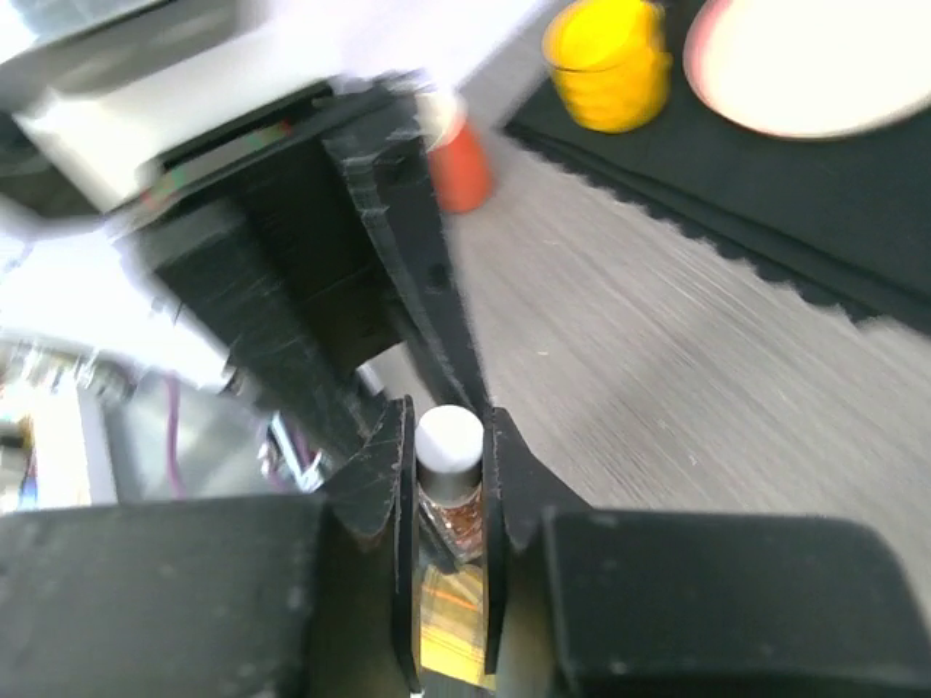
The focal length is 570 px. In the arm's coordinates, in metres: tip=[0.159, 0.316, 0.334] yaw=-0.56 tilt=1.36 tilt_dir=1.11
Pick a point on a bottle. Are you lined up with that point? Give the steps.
Bottle: at (451, 432)
Spot straight below the gripper: (659, 553)
Gap right in the picture ~ 0.011 m (measured parallel to the ground, though from here the point appears left of the landing spot)
Gap up in the picture ~ -0.013 m (measured parallel to the ground, though from here the point appears above the landing spot)
Picture right, in the arm's axes = (cos(yaw), sin(yaw)) = (cos(-0.56), sin(-0.56)) = (0.847, -0.531)
Picture up, in the arm's axes = (-sin(yaw), cos(yaw)) = (0.531, 0.847)
Move = gap right * picture right + gap up * picture up = 0.011 * (0.847, -0.531) + (-0.013) * (0.531, 0.847) = (0.002, -0.017) m
Goal = tip + move = (0.159, 0.316) + (0.002, -0.017) = (0.161, 0.299) m
Distance to move = sqrt(0.002**2 + (-0.017)**2) = 0.017 m
Lined up (within 0.02 m)? 0.017 < 0.02, so yes
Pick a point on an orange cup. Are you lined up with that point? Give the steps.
Orange cup: at (460, 173)
Spot straight below the gripper: (659, 553)
Gap right in the picture ~ -0.124 m
Gap up in the picture ~ 0.340 m
Picture right, in the arm's axes = (cos(yaw), sin(yaw)) = (cos(-0.56), sin(-0.56)) = (0.847, -0.531)
Picture up, in the arm's axes = (-sin(yaw), cos(yaw)) = (0.531, 0.847)
Move = gap right * picture right + gap up * picture up = -0.124 * (0.847, -0.531) + 0.340 * (0.531, 0.847) = (0.076, 0.354) m
Goal = tip + move = (0.159, 0.316) + (0.076, 0.354) = (0.235, 0.670) m
Distance to move = sqrt(0.076**2 + 0.354**2) = 0.362 m
Lined up (within 0.02 m)? 0.362 >= 0.02, so no
